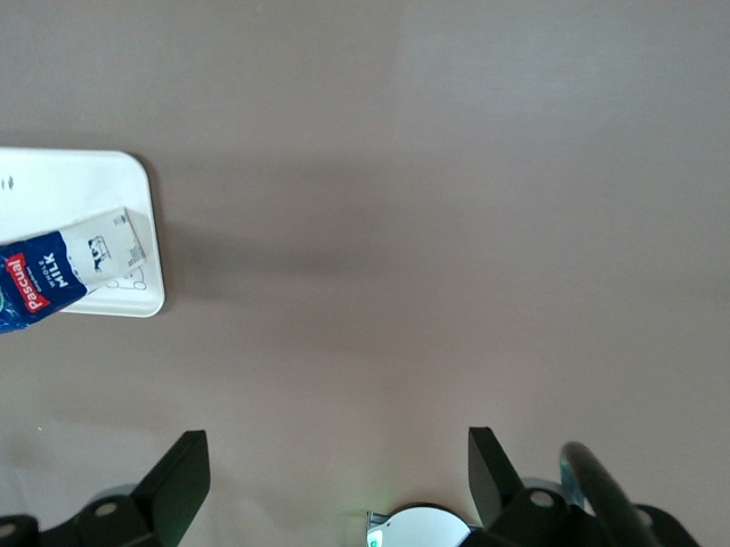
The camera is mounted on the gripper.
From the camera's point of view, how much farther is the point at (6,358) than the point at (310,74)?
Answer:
The point at (6,358) sits 7.4 in further back.
